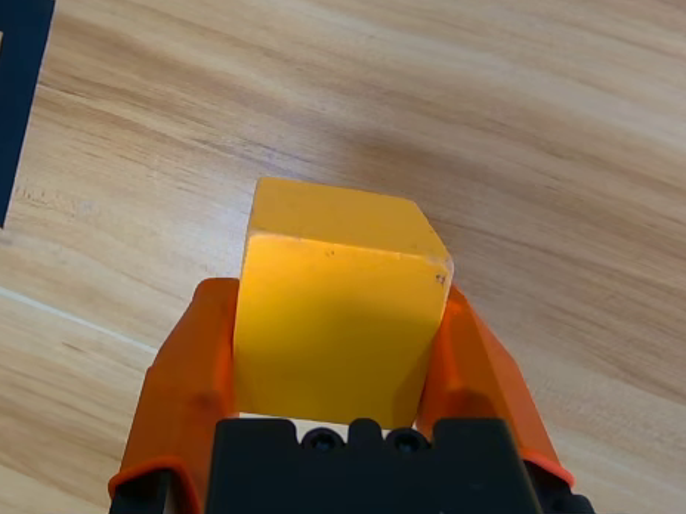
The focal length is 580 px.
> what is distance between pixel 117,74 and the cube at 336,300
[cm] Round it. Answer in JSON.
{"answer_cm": 17}
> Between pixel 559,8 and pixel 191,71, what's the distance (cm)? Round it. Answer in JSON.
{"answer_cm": 14}
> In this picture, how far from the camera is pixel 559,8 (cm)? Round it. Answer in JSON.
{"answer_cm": 22}
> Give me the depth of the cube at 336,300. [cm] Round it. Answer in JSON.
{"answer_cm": 12}
